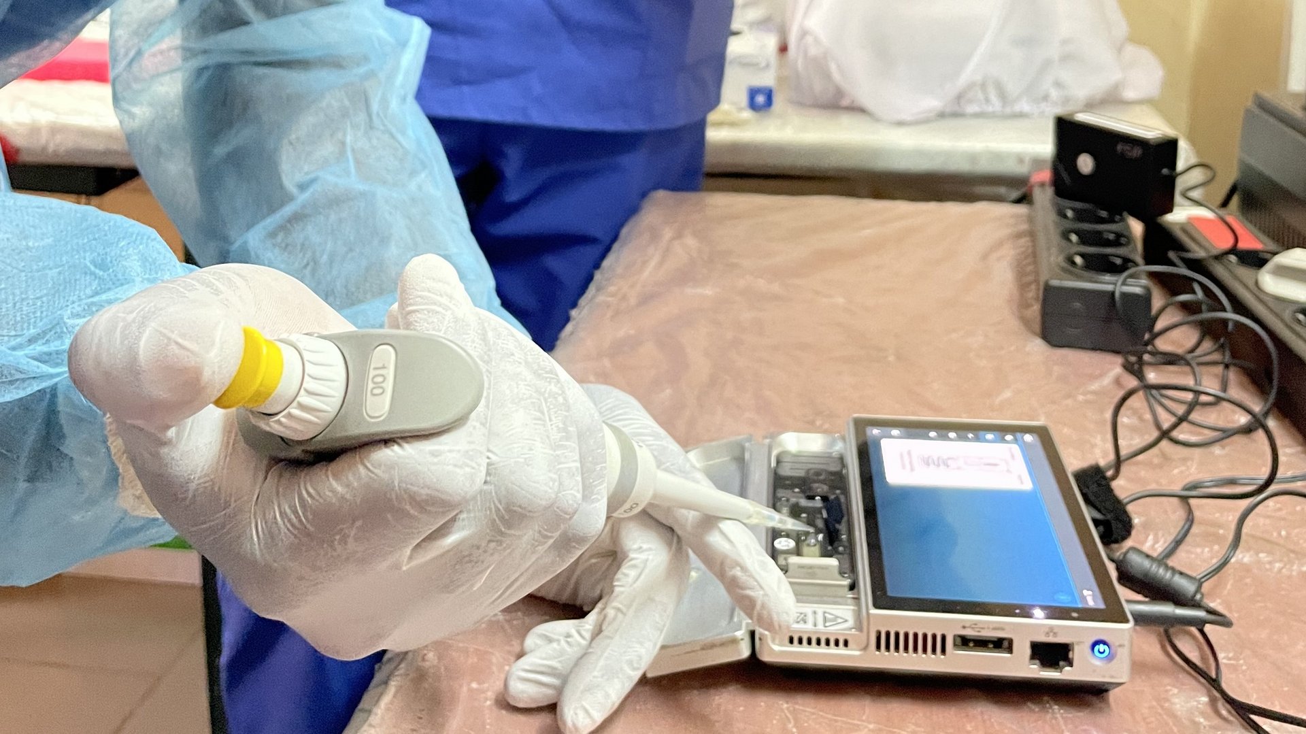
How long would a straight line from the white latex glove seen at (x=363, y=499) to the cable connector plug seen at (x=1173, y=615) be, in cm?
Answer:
27.3 cm
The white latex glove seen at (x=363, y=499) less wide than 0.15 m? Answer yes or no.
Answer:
Yes
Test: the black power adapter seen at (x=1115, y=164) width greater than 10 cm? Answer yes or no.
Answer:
No
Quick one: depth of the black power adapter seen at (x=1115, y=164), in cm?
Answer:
70.8 cm
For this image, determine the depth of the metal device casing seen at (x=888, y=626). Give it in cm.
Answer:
41.2 cm
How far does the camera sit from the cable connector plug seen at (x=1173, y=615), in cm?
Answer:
43.4 cm
